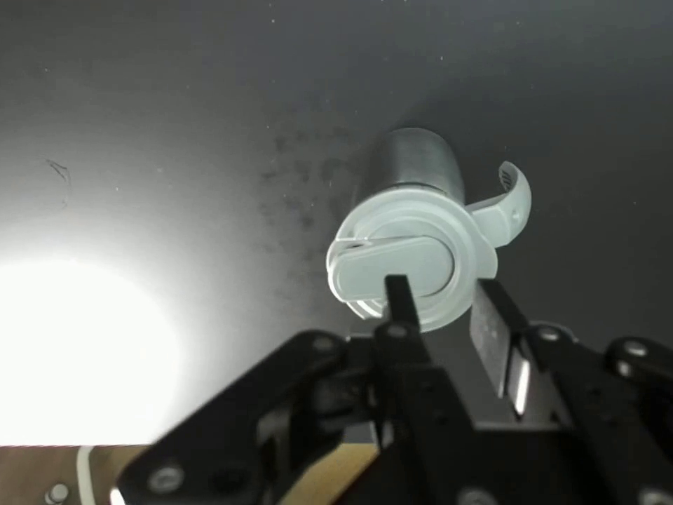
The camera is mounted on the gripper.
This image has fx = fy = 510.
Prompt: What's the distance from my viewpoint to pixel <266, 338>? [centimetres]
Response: Roughly 60.5 centimetres from the viewpoint.

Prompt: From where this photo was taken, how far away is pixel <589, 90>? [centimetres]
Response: It's about 46.2 centimetres away.

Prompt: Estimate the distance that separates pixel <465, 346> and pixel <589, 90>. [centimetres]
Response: Around 28.9 centimetres, point to point.

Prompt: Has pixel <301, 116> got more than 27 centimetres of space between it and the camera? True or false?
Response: True.

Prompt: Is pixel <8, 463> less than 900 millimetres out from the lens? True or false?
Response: False.

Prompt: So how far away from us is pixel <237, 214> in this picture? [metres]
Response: Depth: 0.552 metres.

